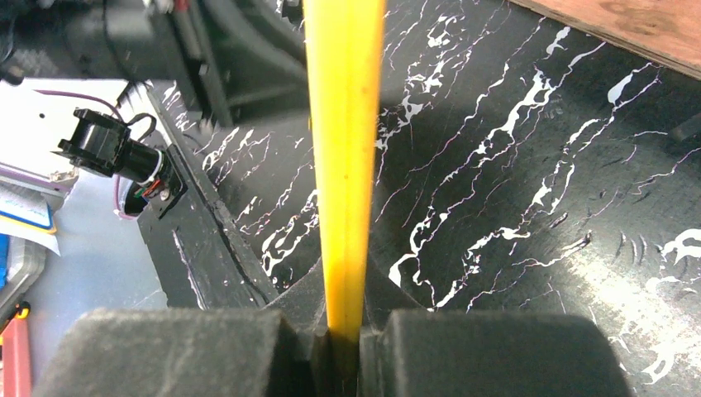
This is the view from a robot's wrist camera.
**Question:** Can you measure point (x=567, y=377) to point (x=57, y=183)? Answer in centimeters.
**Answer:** 101 cm.

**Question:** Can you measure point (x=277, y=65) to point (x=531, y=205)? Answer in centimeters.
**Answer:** 22 cm.

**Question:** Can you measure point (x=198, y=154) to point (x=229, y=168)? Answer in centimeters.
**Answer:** 9 cm.

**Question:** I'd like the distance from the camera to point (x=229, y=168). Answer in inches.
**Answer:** 20 in.

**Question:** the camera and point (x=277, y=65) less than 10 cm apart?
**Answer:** No.

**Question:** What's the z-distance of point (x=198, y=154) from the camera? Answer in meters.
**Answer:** 0.56 m.

